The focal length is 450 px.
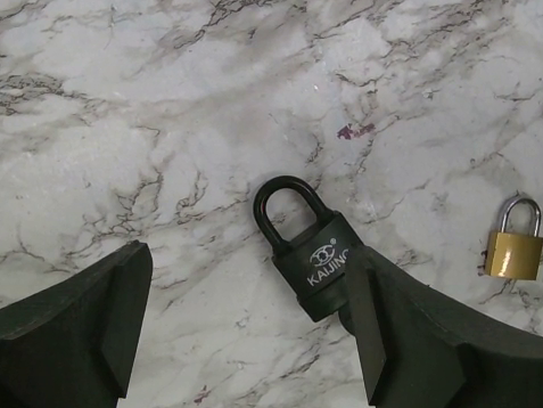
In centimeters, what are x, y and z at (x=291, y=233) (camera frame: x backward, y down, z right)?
(-29.3, 1.9, 1.3)

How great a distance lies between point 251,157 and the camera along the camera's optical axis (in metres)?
0.28

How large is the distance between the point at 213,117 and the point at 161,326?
0.14 m

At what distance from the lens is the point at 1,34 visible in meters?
0.26

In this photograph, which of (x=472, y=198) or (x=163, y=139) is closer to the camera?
(x=163, y=139)

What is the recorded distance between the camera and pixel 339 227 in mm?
273

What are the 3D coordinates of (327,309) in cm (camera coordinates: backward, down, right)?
(-27.5, 6.5, 3.4)

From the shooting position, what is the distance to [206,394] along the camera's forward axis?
0.30m

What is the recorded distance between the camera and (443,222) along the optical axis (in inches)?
12.10

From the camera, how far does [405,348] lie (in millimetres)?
91

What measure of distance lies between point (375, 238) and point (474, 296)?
87 mm

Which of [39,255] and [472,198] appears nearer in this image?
[39,255]

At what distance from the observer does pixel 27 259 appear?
273 mm

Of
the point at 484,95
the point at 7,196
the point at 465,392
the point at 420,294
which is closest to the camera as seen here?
the point at 465,392

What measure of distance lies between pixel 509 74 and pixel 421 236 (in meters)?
0.12

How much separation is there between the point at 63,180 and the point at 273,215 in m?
0.13

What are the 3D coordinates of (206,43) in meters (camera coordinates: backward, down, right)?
(-0.271, -0.098, -0.040)

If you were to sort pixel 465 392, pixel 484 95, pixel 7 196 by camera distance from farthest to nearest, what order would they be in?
pixel 484 95
pixel 7 196
pixel 465 392

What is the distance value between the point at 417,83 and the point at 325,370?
0.20 metres

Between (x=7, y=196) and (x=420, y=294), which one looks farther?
(x=7, y=196)

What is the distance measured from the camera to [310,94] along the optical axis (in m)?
0.28

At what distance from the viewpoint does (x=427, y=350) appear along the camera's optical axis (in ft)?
0.26

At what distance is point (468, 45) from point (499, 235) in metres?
0.13
